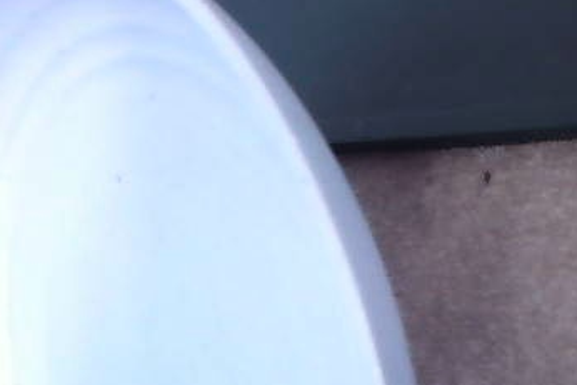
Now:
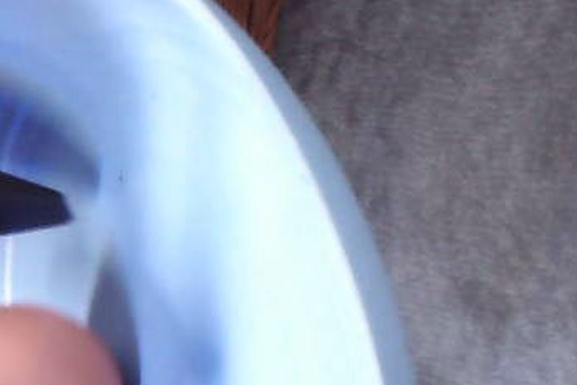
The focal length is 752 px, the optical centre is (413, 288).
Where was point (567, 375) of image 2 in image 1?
out of view
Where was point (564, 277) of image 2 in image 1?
out of view
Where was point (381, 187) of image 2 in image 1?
out of view
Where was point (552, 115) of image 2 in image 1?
hidden
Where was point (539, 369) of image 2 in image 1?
out of view
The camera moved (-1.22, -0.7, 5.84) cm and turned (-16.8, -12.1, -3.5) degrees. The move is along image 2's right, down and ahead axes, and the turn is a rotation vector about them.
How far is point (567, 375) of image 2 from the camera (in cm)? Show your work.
In image 1: out of view, so can't triangulate
Depth ≈ 21.6 cm
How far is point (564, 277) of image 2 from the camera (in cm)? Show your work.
In image 1: out of view, so can't triangulate
Depth ≈ 21.7 cm
